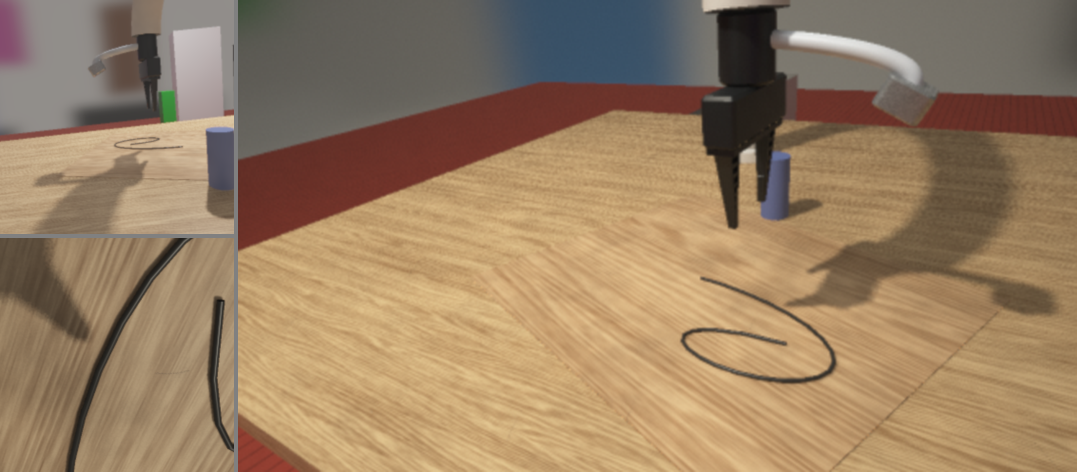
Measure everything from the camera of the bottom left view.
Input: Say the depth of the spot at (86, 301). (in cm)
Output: Around 19.6 cm.
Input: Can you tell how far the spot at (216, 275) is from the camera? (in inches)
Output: Around 7.6 in.
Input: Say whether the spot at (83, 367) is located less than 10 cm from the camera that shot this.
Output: No.
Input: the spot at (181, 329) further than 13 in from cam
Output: No.
